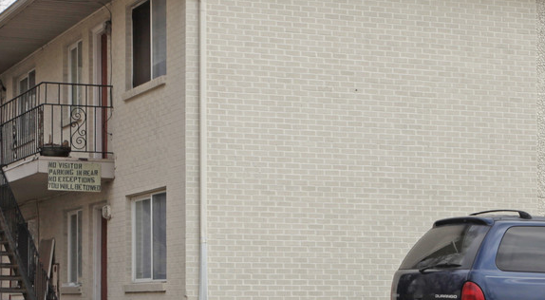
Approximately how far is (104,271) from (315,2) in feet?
19.1

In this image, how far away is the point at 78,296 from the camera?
20.3 meters

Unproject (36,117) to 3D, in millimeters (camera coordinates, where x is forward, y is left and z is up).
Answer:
(21814, 4239, 589)

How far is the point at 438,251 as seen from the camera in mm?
12165

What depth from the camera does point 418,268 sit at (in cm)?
1225

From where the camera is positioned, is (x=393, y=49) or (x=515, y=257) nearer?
(x=515, y=257)

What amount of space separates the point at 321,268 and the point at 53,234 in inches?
276

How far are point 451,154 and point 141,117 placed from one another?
449 cm

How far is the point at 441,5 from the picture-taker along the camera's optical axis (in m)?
17.3

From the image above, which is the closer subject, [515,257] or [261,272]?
[515,257]

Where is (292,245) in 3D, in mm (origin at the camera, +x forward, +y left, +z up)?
(16225, -274, -1276)

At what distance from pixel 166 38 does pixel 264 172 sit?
2.41 metres

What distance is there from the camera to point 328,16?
16.7m

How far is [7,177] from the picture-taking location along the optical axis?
1996cm

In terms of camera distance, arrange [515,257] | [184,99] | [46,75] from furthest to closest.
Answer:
[46,75] > [184,99] > [515,257]

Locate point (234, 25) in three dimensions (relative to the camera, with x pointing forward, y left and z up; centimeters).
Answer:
(1623, 51, 167)

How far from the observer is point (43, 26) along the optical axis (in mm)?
20848

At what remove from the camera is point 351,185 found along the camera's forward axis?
1664 centimetres

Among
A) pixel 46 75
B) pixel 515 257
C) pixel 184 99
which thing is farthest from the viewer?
pixel 46 75

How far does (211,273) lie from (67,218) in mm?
5989

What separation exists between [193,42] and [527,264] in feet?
19.8

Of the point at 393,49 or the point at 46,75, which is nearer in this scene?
the point at 393,49

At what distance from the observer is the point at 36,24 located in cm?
2068
